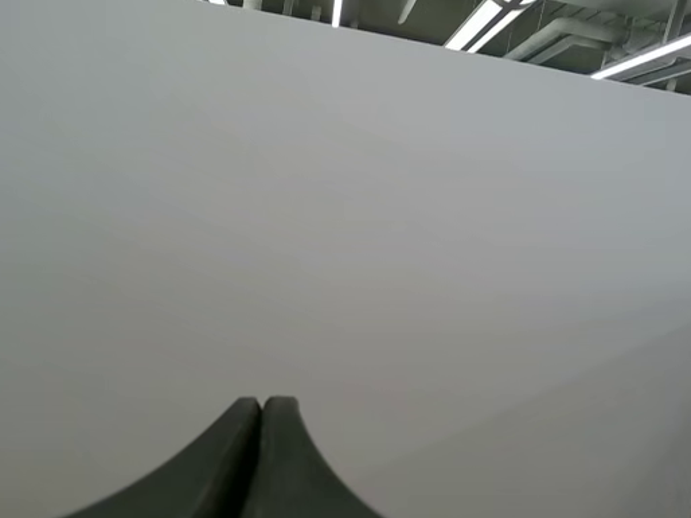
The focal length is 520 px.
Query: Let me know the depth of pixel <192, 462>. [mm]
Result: 79 millimeters
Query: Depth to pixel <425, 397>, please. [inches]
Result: 19.8 inches
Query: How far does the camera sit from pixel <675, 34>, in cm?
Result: 320.1 centimeters
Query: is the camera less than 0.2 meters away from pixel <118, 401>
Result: No
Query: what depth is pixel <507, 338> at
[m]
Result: 0.496 meters
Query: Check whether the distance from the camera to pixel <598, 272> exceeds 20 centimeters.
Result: Yes
